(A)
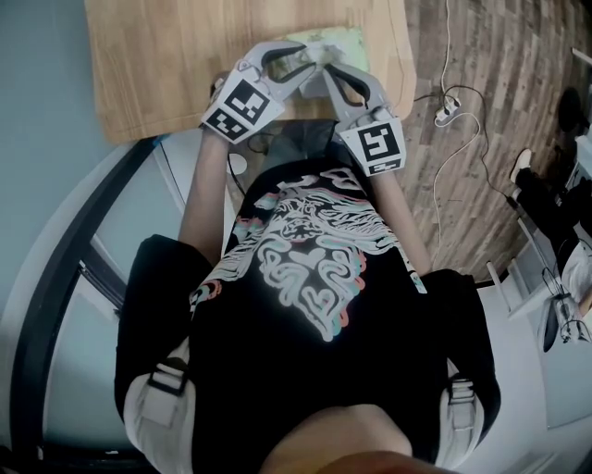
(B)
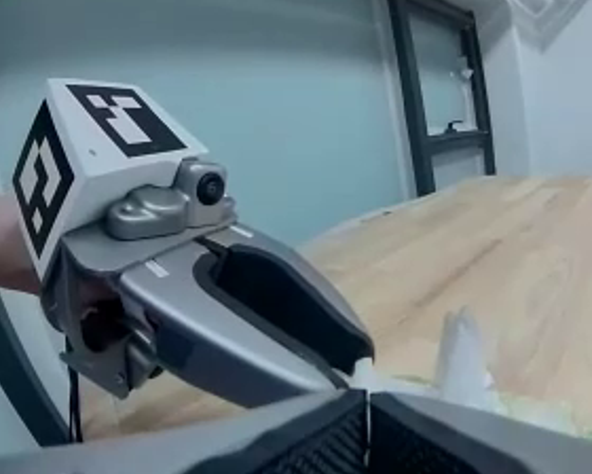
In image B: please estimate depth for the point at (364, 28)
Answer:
1.4 m
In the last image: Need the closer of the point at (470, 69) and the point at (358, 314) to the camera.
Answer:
the point at (358, 314)
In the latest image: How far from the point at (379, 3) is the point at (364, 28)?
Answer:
0.2 m
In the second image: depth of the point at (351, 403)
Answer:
0.1 m
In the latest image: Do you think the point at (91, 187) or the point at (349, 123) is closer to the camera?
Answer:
the point at (91, 187)
